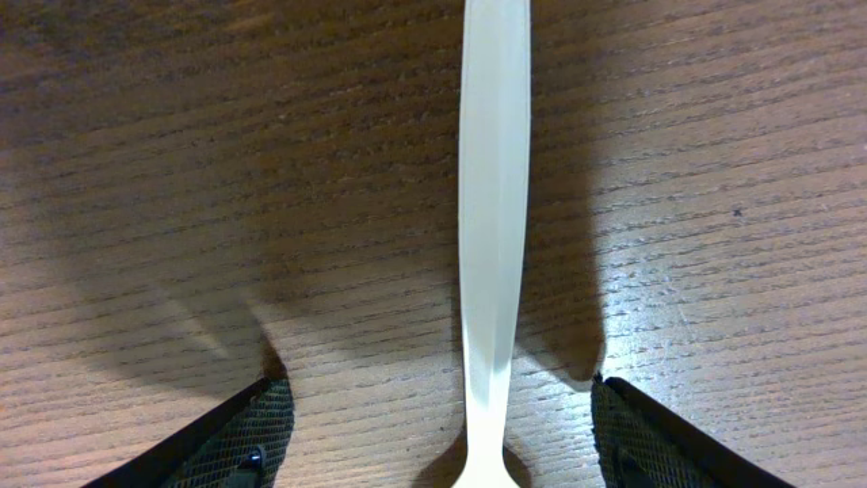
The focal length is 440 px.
Shift the hand to face the white spoon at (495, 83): how much over and up or down? Tell me briefly.
=> Adjust 0.010 metres right and 0.065 metres up.
